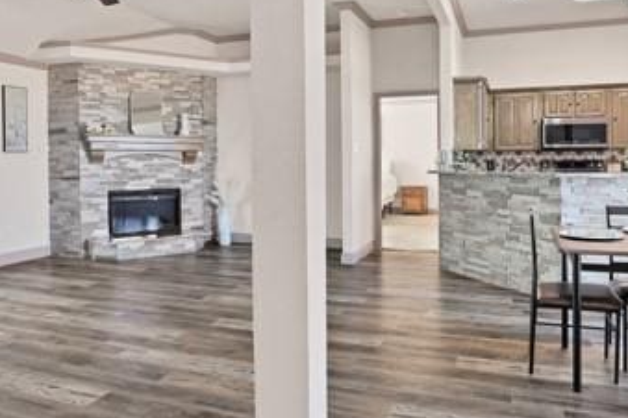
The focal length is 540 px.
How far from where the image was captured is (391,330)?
4.00 metres

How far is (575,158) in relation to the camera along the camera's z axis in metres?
6.98

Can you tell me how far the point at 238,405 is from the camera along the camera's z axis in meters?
2.86

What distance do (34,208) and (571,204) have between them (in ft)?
20.4

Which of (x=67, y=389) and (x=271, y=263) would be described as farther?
(x=67, y=389)

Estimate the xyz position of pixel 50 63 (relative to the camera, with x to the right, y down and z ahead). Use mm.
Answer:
(-3417, -1901, 6866)

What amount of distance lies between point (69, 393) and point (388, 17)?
5670mm

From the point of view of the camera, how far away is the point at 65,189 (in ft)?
23.1

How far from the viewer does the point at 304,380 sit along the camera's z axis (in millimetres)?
1698

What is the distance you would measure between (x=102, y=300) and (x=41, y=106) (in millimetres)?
3334

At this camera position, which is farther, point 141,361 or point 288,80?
point 141,361

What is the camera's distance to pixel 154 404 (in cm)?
289

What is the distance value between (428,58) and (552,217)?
312 centimetres

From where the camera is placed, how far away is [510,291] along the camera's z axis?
506 cm

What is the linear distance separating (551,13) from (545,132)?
155cm

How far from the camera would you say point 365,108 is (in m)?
6.94

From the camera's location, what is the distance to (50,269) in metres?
6.38

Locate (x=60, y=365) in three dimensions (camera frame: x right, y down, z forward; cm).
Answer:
(-157, 96, 342)

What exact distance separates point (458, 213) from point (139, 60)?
4517mm

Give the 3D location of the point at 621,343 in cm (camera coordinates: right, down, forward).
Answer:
(190, 82, 340)

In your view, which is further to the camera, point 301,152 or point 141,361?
point 141,361

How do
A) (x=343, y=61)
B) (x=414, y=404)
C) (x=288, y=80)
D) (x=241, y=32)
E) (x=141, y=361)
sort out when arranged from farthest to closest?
(x=241, y=32) → (x=343, y=61) → (x=141, y=361) → (x=414, y=404) → (x=288, y=80)

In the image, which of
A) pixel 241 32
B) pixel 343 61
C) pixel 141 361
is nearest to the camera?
pixel 141 361
